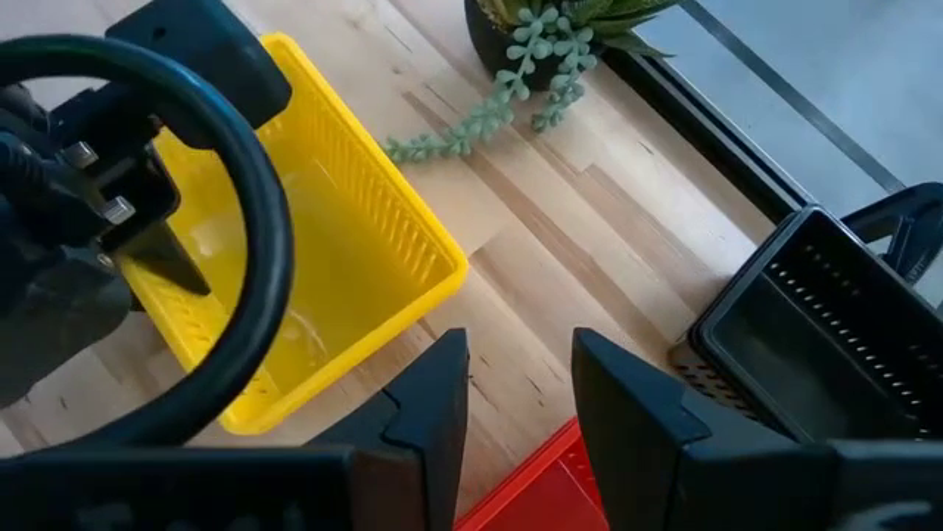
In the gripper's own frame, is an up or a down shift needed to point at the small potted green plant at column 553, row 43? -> Up.
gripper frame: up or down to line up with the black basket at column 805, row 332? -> Down.
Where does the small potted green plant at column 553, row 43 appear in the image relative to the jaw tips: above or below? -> Above.
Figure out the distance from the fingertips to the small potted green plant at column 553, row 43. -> About 0.227 meters.
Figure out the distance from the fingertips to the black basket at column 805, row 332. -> About 0.273 meters.
